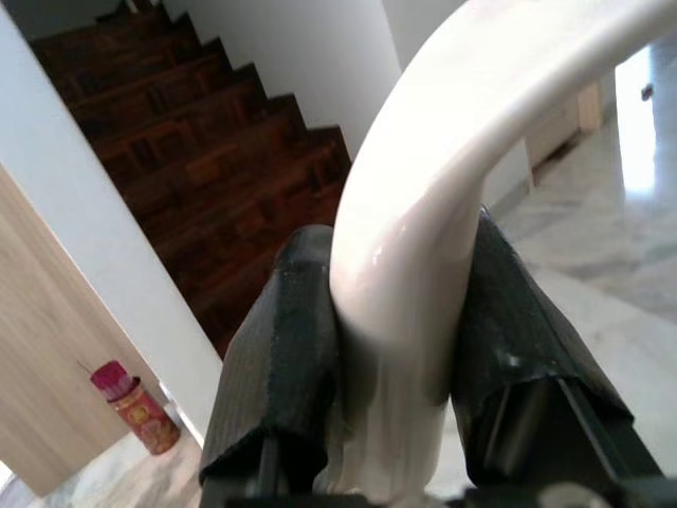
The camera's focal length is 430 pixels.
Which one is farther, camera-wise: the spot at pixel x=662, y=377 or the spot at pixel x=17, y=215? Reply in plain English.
The spot at pixel x=17, y=215 is further.
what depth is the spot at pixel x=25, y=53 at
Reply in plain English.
It's roughly 80.3cm from the lens.
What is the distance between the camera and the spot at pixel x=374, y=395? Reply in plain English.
Maybe 7.0cm.
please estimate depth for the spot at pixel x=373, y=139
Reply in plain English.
Somewhere near 6.0cm.
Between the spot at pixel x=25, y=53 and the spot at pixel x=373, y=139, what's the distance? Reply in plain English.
~101.7cm
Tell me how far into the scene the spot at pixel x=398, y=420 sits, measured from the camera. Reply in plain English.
The depth is 7.3cm.
